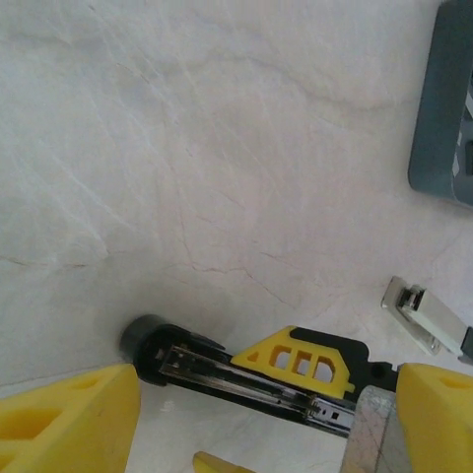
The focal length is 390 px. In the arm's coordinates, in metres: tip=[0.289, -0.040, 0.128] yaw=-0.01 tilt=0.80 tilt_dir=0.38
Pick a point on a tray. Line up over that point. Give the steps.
Tray: at (447, 118)
Going straight down, the gripper lands at: (93, 285)
Gap right in the picture: about 0.274 m
Gap up in the picture: about 0.090 m
Picture right, in the arm's axes = (cos(yaw), sin(yaw)) = (cos(-0.01), sin(-0.01)) = (1.000, -0.010)
Picture up, in the arm's axes = (-sin(yaw), cos(yaw)) = (0.010, 1.000)
Move = gap right * picture right + gap up * picture up = 0.274 * (1.000, -0.010) + 0.090 * (0.010, 1.000) = (0.275, 0.087) m
Target = tip + move = (0.289, -0.040) + (0.275, 0.087) = (0.564, 0.047) m
Length of the move = sqrt(0.275^2 + 0.087^2) = 0.288 m
Lined up before the move (within 0.02 m)? 0.288 >= 0.02, so no
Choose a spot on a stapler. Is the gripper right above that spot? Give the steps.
Stapler: at (221, 371)
Going straight down, the gripper lands at: (93, 285)
Gap right in the picture: about 0.046 m
Gap up in the picture: about -0.048 m
Picture right, in the arm's axes = (cos(yaw), sin(yaw)) = (cos(-0.01), sin(-0.01)) = (1.000, -0.010)
Picture up, in the arm's axes = (-sin(yaw), cos(yaw)) = (0.010, 1.000)
Move = gap right * picture right + gap up * picture up = 0.046 * (1.000, -0.010) + (-0.048) * (0.010, 1.000) = (0.046, -0.048) m
Target = tip + move = (0.289, -0.040) + (0.046, -0.048) = (0.335, -0.088) m
Length of the move = sqrt(0.046^2 + (-0.048)^2) = 0.066 m
Lined up (within 0.02 m)? 0.066 >= 0.02, so no
